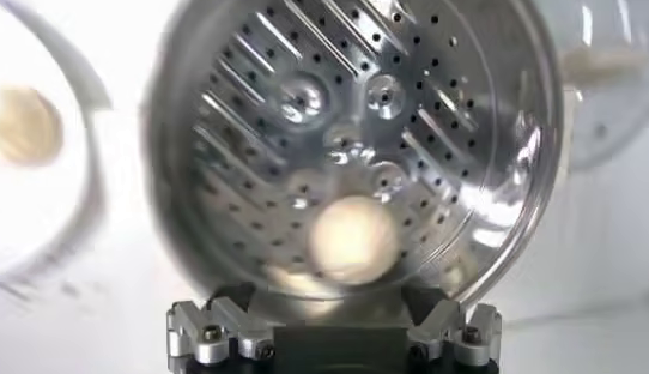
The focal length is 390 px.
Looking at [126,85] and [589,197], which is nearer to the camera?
[126,85]

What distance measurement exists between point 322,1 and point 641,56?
503mm

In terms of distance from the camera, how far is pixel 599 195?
60.3 centimetres

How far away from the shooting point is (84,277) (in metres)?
0.462

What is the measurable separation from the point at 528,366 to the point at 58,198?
589 millimetres

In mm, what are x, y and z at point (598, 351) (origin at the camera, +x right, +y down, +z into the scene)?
(336, 203, 486)

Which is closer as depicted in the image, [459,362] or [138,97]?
[459,362]

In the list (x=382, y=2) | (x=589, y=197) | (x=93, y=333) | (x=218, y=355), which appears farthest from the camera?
(x=589, y=197)

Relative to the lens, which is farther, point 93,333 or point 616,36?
point 616,36

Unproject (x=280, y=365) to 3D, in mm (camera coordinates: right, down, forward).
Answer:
(-16, 64, 138)

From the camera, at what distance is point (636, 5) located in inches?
21.49

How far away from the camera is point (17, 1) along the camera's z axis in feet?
1.292

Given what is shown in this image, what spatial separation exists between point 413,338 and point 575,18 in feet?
1.828

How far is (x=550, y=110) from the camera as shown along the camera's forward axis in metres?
0.314

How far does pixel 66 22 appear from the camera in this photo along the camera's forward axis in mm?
407

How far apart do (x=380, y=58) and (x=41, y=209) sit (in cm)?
40.5

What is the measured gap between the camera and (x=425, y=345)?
146 mm

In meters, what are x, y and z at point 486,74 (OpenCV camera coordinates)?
(0.141, -0.097, 0.348)

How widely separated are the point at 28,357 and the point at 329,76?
0.500 metres

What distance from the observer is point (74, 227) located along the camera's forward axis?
1.447 ft

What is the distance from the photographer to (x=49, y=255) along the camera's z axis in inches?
17.36

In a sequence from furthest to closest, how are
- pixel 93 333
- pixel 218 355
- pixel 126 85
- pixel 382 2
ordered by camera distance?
pixel 93 333
pixel 126 85
pixel 382 2
pixel 218 355

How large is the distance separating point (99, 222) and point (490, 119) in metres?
0.434
